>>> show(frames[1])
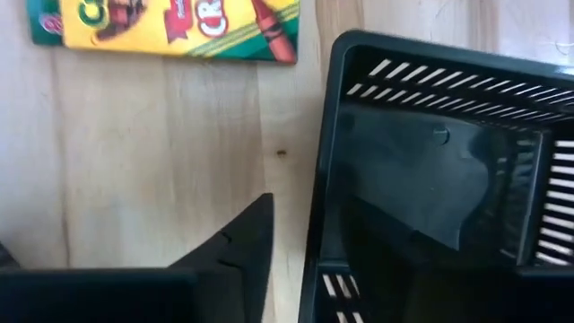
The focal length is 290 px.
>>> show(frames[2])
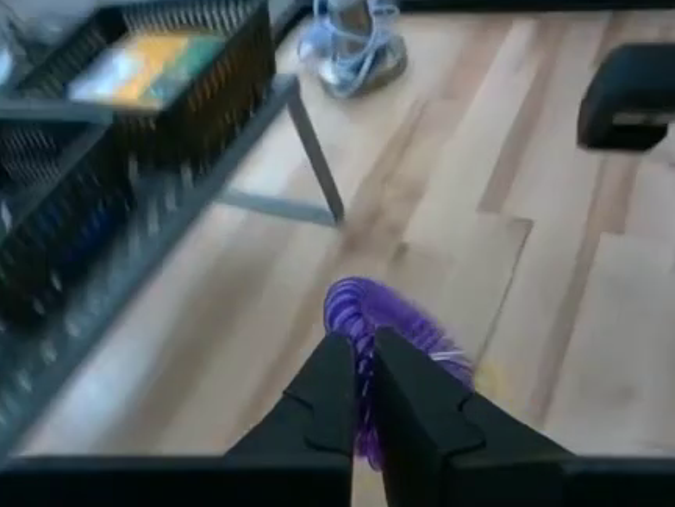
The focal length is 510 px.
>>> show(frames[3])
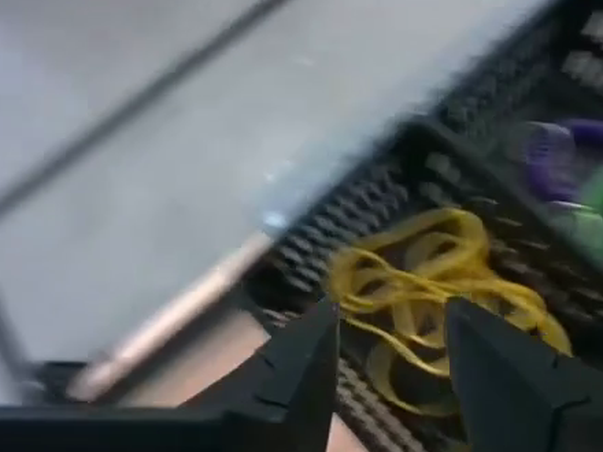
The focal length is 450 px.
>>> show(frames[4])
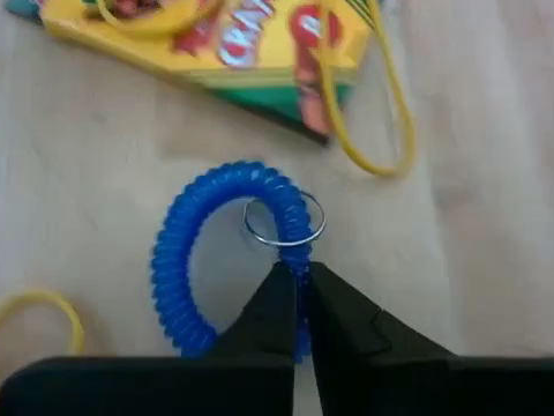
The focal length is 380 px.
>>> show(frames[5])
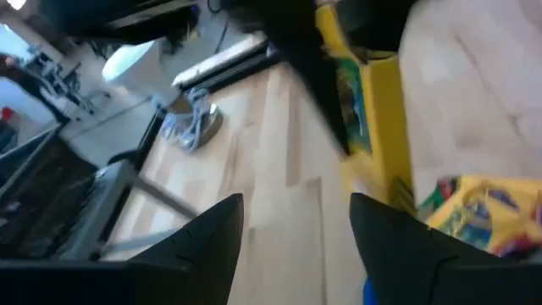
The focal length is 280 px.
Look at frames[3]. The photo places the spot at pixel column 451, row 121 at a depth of 208 millimetres.
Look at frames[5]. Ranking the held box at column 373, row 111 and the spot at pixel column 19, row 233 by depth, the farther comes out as the spot at pixel column 19, row 233.
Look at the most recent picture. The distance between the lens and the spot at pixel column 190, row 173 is 436 millimetres.
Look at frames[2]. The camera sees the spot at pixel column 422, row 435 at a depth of 67 millimetres.
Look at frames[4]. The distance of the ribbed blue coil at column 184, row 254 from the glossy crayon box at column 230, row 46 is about 66 millimetres.
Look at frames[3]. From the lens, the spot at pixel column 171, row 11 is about 1027 millimetres away.
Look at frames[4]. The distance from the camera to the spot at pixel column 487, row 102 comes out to 140 millimetres.
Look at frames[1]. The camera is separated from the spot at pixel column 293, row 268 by 153 millimetres.
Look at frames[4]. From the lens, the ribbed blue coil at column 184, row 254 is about 98 millimetres away.
